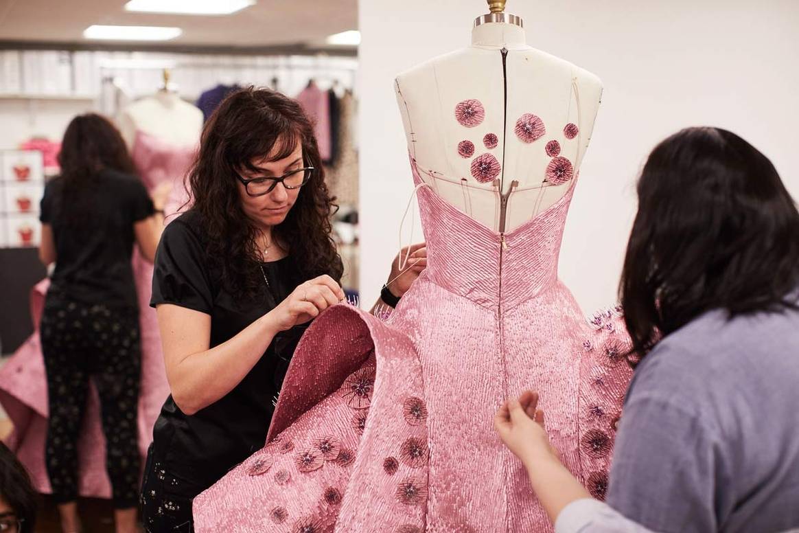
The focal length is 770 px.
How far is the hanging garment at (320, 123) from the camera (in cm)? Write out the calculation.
Opposite edges: (303, 88), (331, 157)
True size ~ 32.7 cm
Size in pixels = sqrt((331 - 303)**2 + (157 - 88)**2) = 74 px
Depth = focal length * true size / size in pixels = 770 * 32.7 / 74 = 340.3 cm
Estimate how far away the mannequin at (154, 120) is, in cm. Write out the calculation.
Opposite edges: (116, 120), (203, 120)
True size ~ 39.8 cm
Size in pixels = 203 - 116 = 87 px
Depth = focal length * true size / size in pixels = 770 * 39.8 / 87 = 352.3 cm
